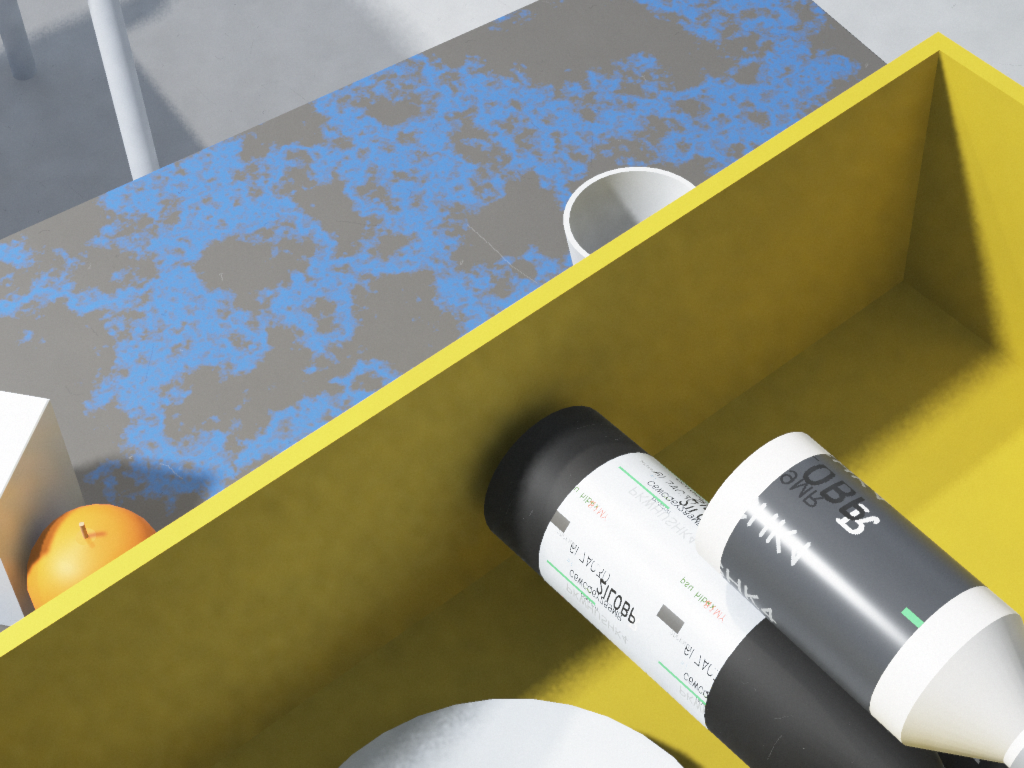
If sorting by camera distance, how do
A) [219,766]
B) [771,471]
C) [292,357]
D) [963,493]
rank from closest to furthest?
[771,471]
[219,766]
[963,493]
[292,357]

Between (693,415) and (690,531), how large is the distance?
0.181 meters

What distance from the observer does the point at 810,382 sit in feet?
3.547

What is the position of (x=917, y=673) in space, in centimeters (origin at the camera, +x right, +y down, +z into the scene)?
(15.3, 10.9, 76.3)

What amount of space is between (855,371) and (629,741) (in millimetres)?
269

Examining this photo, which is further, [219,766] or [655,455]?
[655,455]

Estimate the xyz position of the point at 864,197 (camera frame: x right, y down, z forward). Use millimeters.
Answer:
(181, -96, 1038)

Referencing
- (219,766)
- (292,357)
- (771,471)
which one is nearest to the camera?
(771,471)

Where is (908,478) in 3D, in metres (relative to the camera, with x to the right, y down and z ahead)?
(0.203, 0.048, 1.038)

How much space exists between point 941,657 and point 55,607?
13.64 inches

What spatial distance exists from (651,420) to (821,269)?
0.400 ft

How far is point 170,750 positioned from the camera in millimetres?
915

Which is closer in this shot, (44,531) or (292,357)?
(44,531)

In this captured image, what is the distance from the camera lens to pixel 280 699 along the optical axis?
0.952 m

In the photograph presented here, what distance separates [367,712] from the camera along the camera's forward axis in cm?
96.2

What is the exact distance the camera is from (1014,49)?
7.456ft

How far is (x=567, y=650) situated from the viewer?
980 mm

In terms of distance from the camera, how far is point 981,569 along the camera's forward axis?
1.000 metres

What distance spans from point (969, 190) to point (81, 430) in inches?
19.05

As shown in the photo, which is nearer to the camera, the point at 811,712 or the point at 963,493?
the point at 811,712

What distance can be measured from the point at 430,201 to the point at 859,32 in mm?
1237

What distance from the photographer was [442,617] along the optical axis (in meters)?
0.995

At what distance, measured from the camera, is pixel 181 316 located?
1.134 metres
